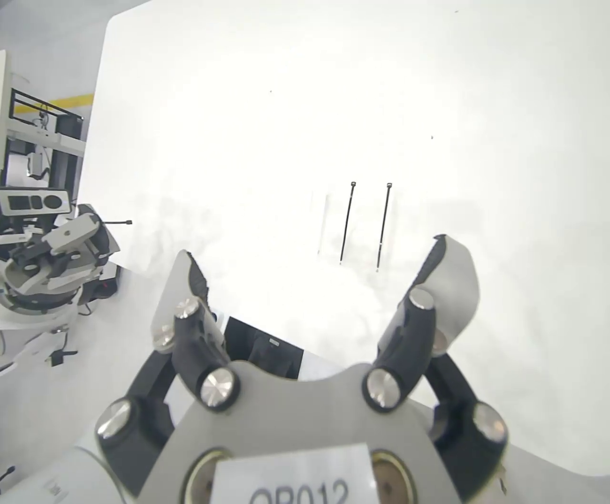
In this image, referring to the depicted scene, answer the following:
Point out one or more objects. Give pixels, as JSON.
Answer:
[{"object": "black zip tie", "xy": [121, 222]}]

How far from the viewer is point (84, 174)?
21.63 inches

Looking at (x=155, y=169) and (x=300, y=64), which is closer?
(x=300, y=64)

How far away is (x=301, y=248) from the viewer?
0.968 ft

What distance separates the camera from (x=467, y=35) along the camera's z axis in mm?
229

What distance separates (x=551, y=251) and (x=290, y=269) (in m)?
0.265

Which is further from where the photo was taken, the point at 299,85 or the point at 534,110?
the point at 299,85

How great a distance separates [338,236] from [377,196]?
0.068 m

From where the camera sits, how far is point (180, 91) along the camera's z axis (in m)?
0.410

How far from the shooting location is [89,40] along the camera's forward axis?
1.707 metres

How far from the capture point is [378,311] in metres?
0.250

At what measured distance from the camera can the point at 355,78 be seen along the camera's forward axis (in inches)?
10.95

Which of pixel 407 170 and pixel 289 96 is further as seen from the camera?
pixel 289 96

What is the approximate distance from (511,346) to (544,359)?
0.024 meters

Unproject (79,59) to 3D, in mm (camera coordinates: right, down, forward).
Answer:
(-1937, -1509, 1762)

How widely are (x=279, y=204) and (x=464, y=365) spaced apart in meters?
0.284

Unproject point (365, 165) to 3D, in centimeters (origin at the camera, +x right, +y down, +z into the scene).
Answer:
(7.1, -9.2, 26.6)

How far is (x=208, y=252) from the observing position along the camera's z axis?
14.47 inches
